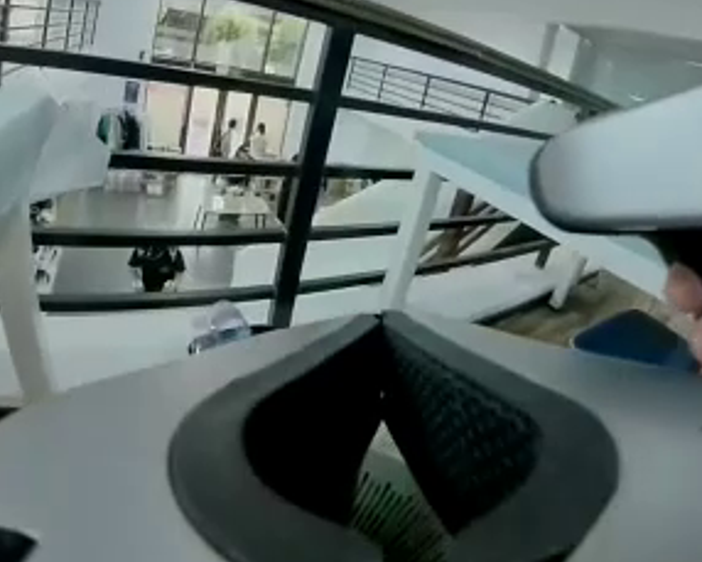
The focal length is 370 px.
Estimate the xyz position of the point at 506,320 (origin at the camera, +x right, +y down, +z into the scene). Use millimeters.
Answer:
(645, 191, 1550)

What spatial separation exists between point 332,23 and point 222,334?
2.203 feet

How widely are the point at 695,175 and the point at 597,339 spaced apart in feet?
2.97

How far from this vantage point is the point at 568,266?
5.535 ft

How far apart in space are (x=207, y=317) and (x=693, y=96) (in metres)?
0.81

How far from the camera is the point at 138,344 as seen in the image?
886 mm

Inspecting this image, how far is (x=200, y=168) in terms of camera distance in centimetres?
71.2

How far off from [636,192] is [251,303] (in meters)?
1.00

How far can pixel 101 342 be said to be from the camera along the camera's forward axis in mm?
850

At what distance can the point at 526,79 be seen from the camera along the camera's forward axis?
98.4cm

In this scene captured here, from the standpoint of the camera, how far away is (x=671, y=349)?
0.77 metres

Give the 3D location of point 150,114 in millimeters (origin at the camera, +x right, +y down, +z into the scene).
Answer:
(-4116, -3053, 6458)

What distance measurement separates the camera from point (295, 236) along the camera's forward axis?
910 millimetres

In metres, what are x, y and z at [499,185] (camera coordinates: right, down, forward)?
(0.265, -0.158, 0.615)

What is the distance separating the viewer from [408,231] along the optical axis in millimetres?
861

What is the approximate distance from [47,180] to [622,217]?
581 millimetres

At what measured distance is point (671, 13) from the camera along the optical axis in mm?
2450
